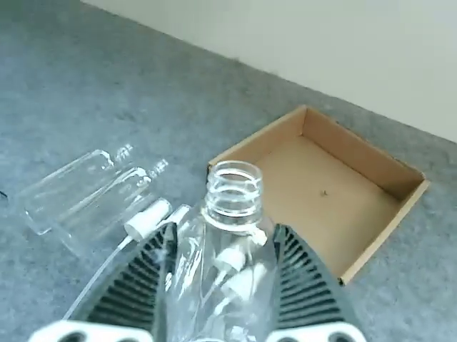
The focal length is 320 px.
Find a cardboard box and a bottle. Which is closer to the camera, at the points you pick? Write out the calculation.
Cardboard box: at (338, 189), depth ≈ 34.3 cm
Bottle: at (216, 224), depth ≈ 11.8 cm
Compare the depths: 11.8 < 34.3
Closer: bottle
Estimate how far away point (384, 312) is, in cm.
26.1
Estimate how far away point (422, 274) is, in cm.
28.7
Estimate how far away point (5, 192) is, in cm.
30.2
